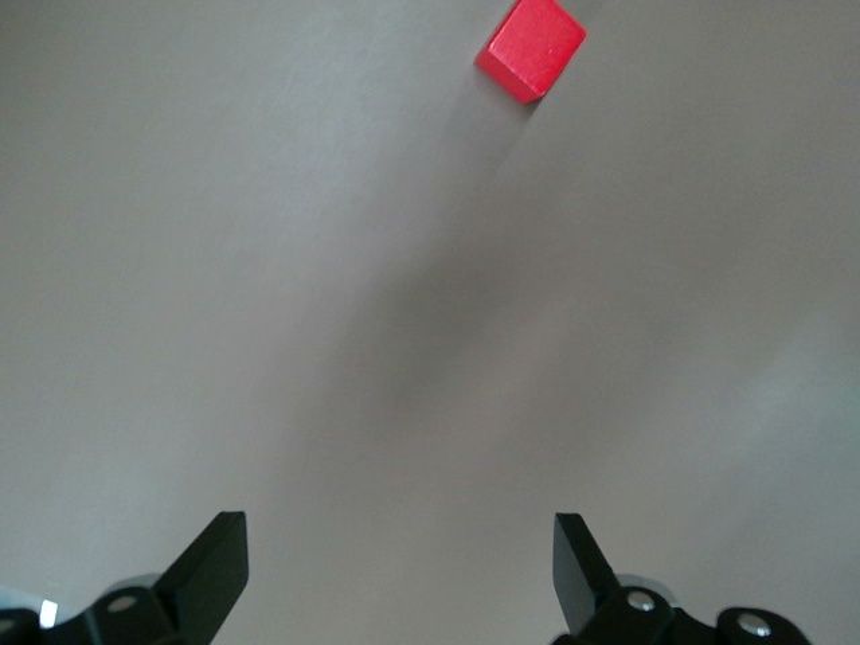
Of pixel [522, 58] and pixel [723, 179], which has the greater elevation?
pixel [522, 58]

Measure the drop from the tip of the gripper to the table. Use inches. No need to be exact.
around 10 inches

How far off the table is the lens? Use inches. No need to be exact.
around 16 inches

